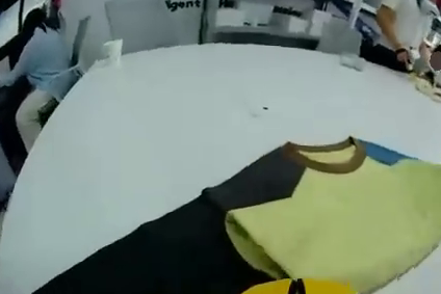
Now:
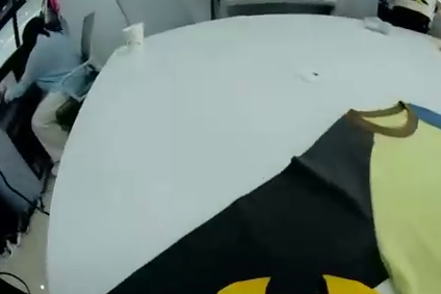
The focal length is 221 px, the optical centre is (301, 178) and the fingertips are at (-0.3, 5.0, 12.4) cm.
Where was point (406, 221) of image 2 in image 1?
[325, 255]
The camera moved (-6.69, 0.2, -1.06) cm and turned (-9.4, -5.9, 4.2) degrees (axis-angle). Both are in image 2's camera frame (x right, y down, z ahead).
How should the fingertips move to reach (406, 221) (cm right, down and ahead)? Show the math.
Same point in image 1: (325, 255)
Lens distortion: too large to triangulate
Depth by eye ≈ 20.8 cm
Right of the camera ≈ 10.8 cm
Down from the camera ≈ 4.5 cm
From the fingertips = (right, down, depth) - fingertips = (10.8, 4.5, 20.8) - (-0.3, 5.0, 12.4) = (11.1, -0.5, 8.4) cm
Is that point where the fingertips would close? no
